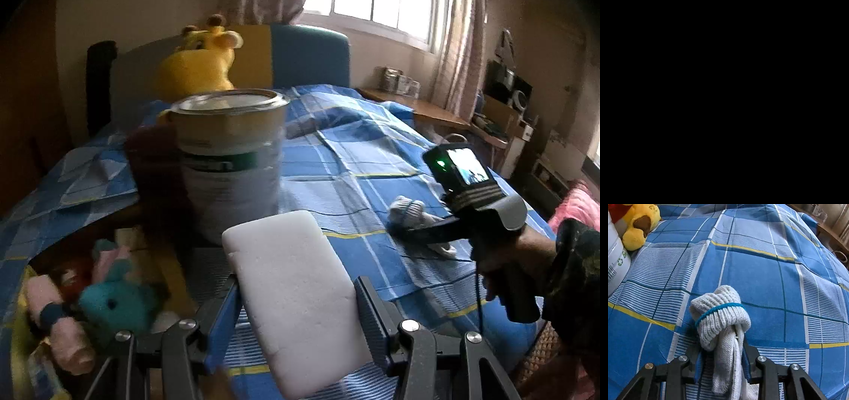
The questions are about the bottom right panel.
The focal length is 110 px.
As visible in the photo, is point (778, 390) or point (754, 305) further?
point (754, 305)

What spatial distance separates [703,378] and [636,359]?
0.09 m

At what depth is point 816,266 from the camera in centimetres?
20.8

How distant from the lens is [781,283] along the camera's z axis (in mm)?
167

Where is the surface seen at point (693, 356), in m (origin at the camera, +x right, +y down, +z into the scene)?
(-0.028, 0.044, 0.081)

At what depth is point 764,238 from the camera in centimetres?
21.9

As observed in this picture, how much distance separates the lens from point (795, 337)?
5.17 inches

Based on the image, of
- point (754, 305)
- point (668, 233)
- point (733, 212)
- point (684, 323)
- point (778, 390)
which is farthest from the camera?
point (733, 212)

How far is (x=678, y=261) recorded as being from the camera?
6.49 inches

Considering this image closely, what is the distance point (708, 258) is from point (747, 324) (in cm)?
12.6

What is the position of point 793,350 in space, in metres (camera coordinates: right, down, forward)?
(0.086, 0.062, 0.122)

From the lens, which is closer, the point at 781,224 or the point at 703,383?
the point at 703,383

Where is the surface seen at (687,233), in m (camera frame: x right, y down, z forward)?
(-0.086, -0.150, 0.205)

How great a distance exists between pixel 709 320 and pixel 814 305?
178mm

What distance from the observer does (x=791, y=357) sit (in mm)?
118

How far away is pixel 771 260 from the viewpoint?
0.19 m

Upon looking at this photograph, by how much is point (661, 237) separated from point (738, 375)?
28.2 centimetres

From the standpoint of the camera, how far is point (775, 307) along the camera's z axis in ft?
0.48

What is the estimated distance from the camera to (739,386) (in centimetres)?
7.1

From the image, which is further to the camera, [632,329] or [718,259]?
[718,259]

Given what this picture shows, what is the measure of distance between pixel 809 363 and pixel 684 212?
0.56 metres

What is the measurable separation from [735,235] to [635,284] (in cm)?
20.9

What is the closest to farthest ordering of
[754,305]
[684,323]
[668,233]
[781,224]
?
1. [684,323]
2. [754,305]
3. [668,233]
4. [781,224]
